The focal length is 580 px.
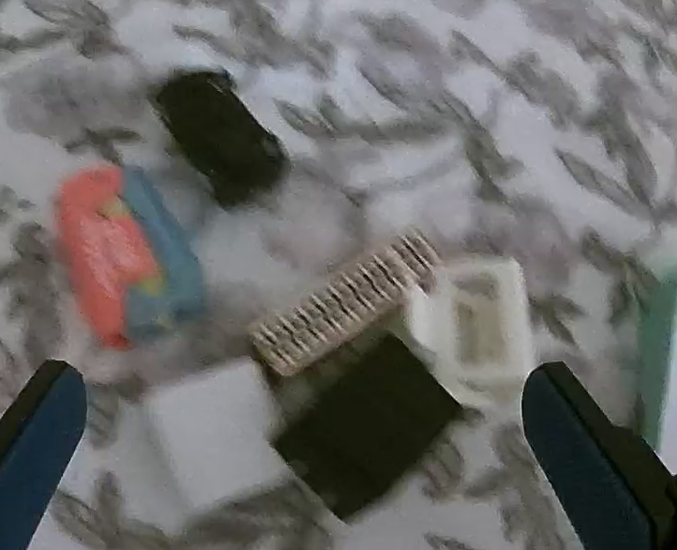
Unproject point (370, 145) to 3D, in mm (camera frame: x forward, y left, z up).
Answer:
(261, -15, 60)

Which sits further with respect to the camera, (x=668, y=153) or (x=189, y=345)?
(x=668, y=153)

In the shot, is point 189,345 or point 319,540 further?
point 189,345

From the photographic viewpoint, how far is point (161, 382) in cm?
20.7

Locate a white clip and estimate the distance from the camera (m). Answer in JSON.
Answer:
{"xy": [476, 325], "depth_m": 0.205}

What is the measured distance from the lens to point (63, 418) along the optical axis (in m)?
0.10

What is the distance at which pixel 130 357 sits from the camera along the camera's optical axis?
0.21 m

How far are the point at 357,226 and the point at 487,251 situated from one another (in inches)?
2.28

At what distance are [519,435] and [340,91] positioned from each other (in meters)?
0.18

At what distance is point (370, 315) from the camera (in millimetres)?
212

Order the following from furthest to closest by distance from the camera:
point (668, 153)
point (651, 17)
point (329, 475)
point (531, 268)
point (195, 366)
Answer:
point (651, 17) → point (668, 153) → point (531, 268) → point (195, 366) → point (329, 475)

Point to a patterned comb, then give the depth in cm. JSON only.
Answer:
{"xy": [345, 306], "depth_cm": 21.3}

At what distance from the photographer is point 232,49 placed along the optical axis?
0.28 m

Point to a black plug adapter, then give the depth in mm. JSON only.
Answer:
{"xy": [368, 428], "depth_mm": 169}

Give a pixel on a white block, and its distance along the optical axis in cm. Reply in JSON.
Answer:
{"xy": [209, 437], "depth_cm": 17.7}

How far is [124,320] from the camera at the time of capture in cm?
19.5

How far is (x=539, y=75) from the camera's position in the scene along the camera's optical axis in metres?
0.29

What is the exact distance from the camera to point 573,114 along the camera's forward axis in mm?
276

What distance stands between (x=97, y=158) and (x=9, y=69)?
0.285 ft

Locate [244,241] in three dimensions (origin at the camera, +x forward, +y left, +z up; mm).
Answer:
(235, 39, 13)

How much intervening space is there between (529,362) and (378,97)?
14.9 cm
